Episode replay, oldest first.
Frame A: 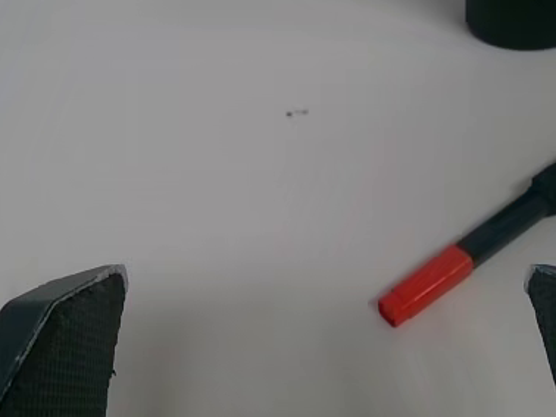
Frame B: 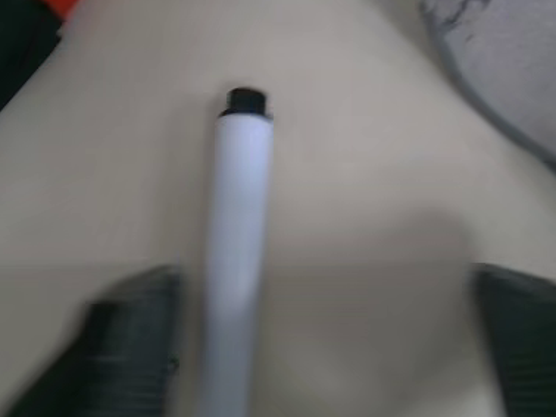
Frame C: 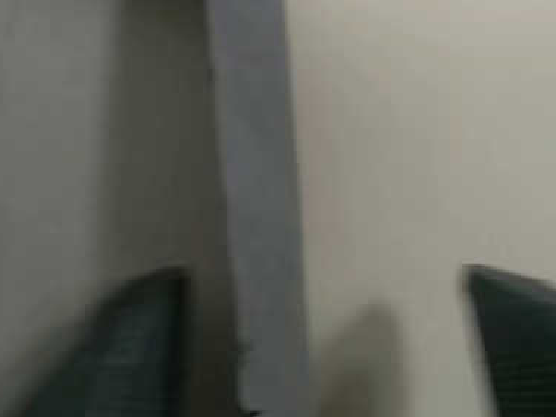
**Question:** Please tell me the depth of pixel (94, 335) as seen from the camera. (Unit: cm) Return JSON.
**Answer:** {"answer_cm": 9}

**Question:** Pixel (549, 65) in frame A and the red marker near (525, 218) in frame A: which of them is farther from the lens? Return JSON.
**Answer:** {"answer": "pixel (549, 65) in frame A"}

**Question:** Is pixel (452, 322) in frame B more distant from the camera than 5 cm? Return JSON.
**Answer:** {"answer": true}

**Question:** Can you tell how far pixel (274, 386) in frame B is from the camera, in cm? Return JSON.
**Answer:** {"answer_cm": 10}

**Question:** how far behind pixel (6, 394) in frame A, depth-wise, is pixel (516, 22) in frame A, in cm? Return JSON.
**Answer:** {"answer_cm": 20}

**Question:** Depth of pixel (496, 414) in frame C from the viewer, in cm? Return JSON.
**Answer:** {"answer_cm": 9}

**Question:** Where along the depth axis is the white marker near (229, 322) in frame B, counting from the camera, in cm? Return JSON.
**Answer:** {"answer_cm": 10}

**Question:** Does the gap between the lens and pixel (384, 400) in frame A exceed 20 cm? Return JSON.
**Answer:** {"answer": false}

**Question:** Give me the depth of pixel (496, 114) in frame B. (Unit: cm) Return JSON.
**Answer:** {"answer_cm": 10}

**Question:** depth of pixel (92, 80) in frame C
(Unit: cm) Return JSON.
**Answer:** {"answer_cm": 13}

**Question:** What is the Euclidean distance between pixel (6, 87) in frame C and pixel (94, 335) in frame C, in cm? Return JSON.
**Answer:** {"answer_cm": 7}

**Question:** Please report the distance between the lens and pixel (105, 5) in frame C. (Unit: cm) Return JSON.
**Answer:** {"answer_cm": 14}

